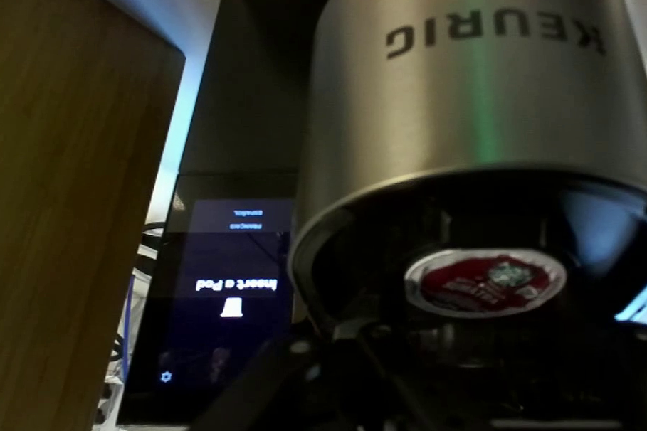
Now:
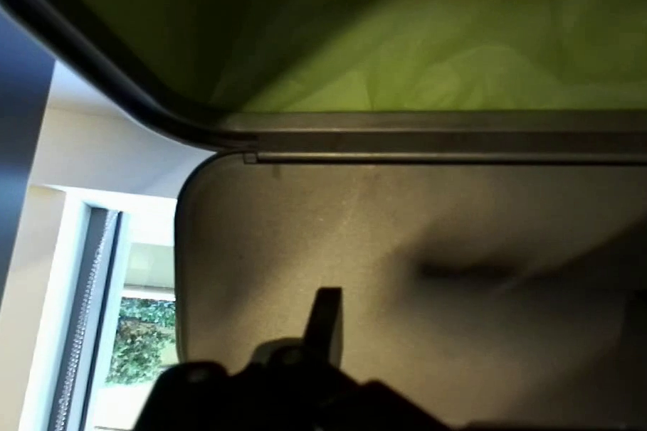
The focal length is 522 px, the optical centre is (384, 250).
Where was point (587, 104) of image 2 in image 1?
out of view
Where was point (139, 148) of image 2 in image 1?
hidden
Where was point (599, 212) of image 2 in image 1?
out of view
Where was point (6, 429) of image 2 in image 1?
out of view
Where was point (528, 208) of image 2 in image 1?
out of view
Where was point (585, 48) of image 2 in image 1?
out of view
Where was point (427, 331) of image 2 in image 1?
out of view
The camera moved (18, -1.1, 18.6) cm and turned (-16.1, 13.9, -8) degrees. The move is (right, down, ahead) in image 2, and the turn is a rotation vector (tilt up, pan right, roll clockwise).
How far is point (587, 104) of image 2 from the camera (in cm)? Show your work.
In image 1: out of view, so can't triangulate
Depth ≈ 19.6 cm
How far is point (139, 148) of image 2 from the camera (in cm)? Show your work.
In image 1: hidden, so can't triangulate
Depth ≈ 67.7 cm
